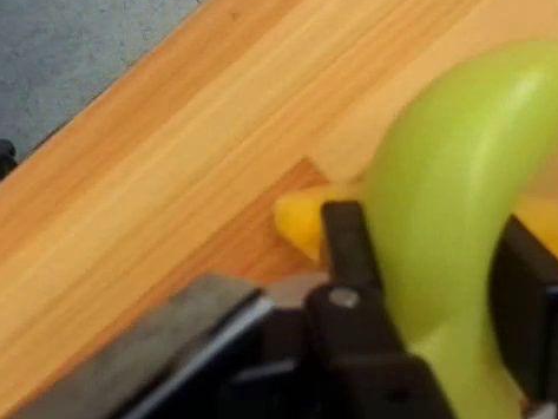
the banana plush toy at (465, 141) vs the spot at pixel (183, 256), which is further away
the spot at pixel (183, 256)
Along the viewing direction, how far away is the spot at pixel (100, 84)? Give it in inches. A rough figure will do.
30 inches
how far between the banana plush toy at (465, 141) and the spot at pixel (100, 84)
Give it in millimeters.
634 millimeters
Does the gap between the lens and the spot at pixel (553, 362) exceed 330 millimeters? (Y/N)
N
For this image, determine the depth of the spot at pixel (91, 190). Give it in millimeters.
224 millimeters
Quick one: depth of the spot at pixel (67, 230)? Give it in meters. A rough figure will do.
0.23 meters
